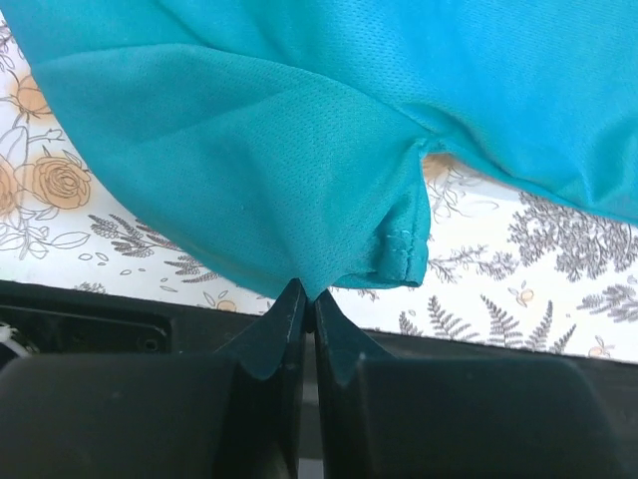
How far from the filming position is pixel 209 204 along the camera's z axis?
5.98 inches

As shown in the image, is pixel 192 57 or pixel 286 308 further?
pixel 192 57

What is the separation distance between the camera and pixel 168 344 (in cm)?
23.2

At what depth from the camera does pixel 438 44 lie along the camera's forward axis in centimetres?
15.6

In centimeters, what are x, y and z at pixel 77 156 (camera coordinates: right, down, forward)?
(-10.9, -4.0, 18.0)

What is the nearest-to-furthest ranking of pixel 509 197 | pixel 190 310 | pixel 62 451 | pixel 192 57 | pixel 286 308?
1. pixel 62 451
2. pixel 286 308
3. pixel 192 57
4. pixel 509 197
5. pixel 190 310

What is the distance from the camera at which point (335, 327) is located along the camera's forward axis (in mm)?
97

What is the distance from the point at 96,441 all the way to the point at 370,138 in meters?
0.134

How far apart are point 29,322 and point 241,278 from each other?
13.2 cm

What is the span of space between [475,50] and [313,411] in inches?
8.94

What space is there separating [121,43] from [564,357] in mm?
300

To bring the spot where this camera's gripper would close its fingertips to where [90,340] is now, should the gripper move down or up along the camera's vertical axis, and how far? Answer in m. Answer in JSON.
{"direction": "down", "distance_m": 0.039}

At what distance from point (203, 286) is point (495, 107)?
0.552ft

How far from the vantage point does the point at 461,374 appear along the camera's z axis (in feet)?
0.107

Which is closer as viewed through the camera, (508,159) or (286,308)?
(286,308)

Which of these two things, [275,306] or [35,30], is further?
[35,30]

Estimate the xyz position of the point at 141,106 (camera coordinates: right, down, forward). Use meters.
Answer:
(-0.064, -0.052, 0.146)

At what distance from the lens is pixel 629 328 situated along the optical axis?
0.792 ft

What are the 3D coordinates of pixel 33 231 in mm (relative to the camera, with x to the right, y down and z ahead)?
(-141, -6, 196)

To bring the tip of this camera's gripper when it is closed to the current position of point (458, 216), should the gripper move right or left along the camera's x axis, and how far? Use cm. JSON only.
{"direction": "right", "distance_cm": 7.7}

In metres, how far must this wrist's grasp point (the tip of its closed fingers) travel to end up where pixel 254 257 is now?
0.024

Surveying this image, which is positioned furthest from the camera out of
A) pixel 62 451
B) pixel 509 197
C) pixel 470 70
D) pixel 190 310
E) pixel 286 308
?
pixel 190 310

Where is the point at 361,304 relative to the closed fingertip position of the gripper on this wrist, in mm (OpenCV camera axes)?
(30, 17, 75)

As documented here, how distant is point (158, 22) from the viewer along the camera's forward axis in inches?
6.05

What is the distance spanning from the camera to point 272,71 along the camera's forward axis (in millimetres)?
134

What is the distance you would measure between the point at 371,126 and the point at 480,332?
0.514 ft

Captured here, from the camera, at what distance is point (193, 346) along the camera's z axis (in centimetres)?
23.5
